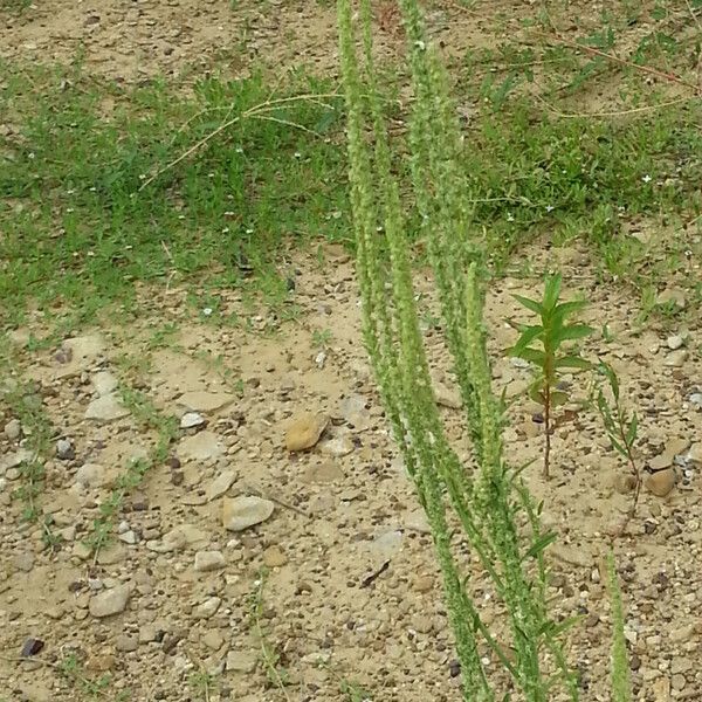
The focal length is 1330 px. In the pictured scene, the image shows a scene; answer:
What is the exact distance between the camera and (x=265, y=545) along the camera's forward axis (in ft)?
10.4

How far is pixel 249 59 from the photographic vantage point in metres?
5.06

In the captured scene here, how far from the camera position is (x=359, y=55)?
5.13 m

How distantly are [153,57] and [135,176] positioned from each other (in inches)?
36.5

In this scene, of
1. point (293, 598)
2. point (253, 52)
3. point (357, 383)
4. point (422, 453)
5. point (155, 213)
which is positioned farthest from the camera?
point (253, 52)

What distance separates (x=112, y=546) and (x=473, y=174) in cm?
175

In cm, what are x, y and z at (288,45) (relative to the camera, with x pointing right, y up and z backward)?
(-24, 118, -514)

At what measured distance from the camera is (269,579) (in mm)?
3078

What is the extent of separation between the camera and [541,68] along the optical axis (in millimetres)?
4797

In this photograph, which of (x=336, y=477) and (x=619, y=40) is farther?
(x=619, y=40)

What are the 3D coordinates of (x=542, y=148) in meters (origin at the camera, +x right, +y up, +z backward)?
(0.62, 0.66, -4.32)

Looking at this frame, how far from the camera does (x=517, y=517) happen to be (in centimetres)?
312

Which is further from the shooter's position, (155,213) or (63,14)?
(63,14)

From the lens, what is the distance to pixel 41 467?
3.39 meters

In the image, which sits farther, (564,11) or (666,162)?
(564,11)

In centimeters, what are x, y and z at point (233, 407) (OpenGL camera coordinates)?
(-31, -15, -354)

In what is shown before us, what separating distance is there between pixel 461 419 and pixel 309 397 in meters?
0.42

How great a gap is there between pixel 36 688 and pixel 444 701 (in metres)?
0.88

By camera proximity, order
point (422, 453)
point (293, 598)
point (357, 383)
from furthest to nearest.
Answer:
point (357, 383) > point (293, 598) > point (422, 453)

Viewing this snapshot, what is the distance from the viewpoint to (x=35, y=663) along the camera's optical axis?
9.64 ft

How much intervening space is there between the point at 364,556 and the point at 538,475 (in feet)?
1.57

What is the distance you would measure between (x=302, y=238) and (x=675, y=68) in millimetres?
1538

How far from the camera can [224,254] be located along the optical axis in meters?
4.06
